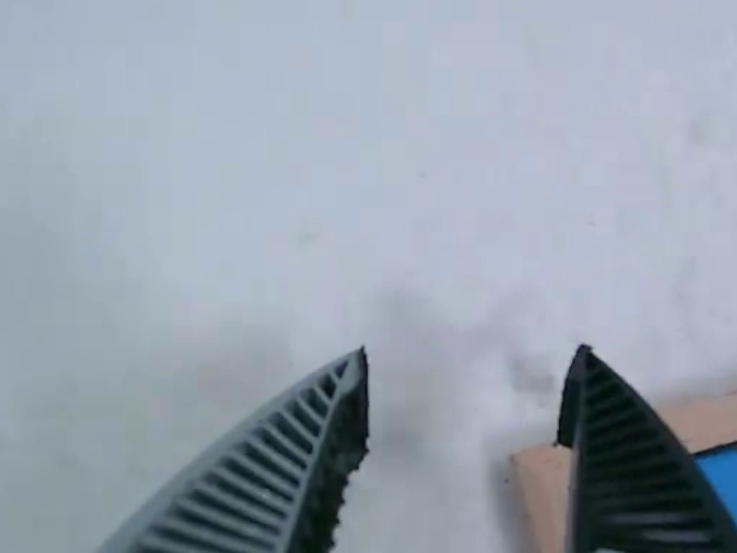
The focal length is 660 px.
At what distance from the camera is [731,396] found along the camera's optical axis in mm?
137

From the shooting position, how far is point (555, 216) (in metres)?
0.162

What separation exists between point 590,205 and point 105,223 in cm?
12.7

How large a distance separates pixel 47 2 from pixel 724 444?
0.731 feet

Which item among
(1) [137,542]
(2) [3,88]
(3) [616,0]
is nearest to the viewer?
(1) [137,542]

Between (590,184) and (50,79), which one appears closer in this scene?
(590,184)

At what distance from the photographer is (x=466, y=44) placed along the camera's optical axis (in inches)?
7.14

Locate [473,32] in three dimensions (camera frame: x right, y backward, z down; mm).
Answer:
(29, -182, -68)

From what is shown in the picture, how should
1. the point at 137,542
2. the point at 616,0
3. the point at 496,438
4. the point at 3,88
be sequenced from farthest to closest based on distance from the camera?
the point at 3,88 → the point at 616,0 → the point at 496,438 → the point at 137,542

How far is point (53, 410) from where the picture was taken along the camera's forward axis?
16.6cm

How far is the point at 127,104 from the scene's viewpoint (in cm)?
19.2

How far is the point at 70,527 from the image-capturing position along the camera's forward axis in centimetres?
15.7

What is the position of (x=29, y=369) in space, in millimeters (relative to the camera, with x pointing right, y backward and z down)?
(-84, -171, 23)

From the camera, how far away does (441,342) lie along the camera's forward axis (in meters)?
0.156

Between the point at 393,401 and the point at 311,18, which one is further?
the point at 311,18

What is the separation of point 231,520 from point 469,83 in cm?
13.1

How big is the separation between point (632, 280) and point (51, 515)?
146 mm

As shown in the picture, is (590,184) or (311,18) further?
(311,18)

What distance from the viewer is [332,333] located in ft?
0.529

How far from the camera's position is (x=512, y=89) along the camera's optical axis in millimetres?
175

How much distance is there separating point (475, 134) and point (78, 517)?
0.437ft

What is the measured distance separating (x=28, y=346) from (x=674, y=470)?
0.152m

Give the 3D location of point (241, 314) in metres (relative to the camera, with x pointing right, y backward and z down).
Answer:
(-0.031, -0.166, 0.009)
